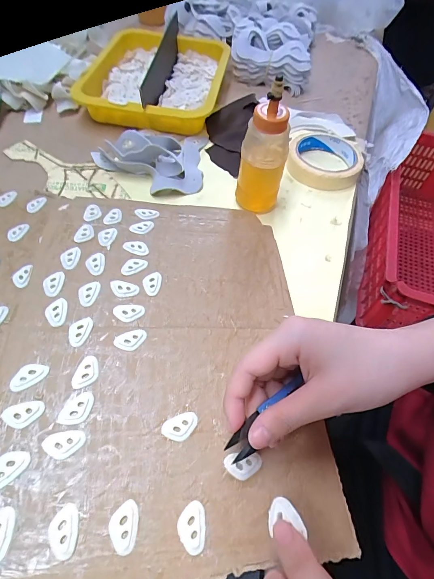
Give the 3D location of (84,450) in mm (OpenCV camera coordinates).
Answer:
(-88, 107, 214)

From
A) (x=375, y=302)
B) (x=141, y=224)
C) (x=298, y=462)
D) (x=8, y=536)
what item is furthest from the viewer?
(x=375, y=302)

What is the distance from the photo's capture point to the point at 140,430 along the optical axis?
0.744 ft

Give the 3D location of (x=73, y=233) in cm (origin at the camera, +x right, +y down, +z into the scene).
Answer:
(-14.1, -5.5, 31.7)

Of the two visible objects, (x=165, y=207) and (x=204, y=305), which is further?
(x=165, y=207)

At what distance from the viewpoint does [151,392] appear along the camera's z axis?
241mm

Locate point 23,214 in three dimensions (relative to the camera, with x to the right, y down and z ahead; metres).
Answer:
(-0.214, -0.082, 0.354)

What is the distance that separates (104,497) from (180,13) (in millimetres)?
741

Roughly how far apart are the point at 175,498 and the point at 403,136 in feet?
2.775

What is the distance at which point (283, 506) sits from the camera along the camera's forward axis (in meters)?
0.170

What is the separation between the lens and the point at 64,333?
0.257m

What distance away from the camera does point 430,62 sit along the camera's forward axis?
924 millimetres

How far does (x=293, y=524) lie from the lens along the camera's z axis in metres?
0.159

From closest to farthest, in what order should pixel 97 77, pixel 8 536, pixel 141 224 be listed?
pixel 8 536 → pixel 141 224 → pixel 97 77

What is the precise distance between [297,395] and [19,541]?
0.182 m

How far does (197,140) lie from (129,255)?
0.228 meters

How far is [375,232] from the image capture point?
0.850 metres

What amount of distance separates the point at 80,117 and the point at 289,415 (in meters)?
0.499

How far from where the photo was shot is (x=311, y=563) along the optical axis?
0.139 meters

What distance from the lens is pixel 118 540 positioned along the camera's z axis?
190 mm

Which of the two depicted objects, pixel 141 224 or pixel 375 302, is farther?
pixel 375 302

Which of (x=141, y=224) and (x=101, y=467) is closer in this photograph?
(x=101, y=467)

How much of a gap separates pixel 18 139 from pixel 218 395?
17.20 inches
